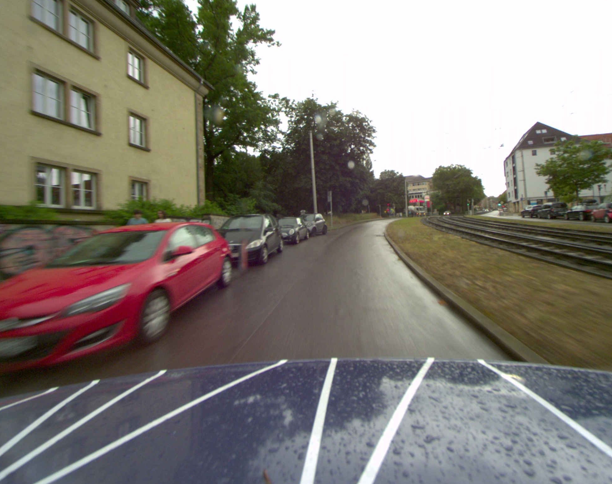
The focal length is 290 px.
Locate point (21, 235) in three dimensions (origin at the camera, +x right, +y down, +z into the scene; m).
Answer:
(-5.77, -0.18, 6.53)

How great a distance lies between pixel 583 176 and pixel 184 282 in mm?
38885

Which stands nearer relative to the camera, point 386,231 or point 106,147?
point 106,147

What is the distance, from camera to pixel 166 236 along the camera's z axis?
496 centimetres

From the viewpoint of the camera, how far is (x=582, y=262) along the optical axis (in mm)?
7251

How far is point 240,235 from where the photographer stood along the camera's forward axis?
359 inches

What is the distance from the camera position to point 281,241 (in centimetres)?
1185

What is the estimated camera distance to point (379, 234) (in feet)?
65.5

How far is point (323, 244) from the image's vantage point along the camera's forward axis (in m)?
15.0

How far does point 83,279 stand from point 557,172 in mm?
38696

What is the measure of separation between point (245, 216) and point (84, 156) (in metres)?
11.4

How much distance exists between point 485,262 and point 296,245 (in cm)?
906

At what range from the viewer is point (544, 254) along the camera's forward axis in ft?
28.6

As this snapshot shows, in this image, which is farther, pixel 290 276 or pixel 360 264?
pixel 360 264

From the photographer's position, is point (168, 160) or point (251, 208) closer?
point (168, 160)

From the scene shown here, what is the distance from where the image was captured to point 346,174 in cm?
3993

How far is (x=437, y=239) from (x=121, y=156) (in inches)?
657

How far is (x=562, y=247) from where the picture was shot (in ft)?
30.8

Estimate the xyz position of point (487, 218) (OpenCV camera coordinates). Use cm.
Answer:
(2245, -280, 3290)

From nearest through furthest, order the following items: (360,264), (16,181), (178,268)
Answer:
1. (178,268)
2. (360,264)
3. (16,181)

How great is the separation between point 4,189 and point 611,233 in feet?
83.7

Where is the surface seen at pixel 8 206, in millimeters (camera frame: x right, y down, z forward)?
(-10800, -1376, 11630)

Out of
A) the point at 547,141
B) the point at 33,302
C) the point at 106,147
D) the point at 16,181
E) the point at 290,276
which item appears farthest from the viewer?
the point at 547,141
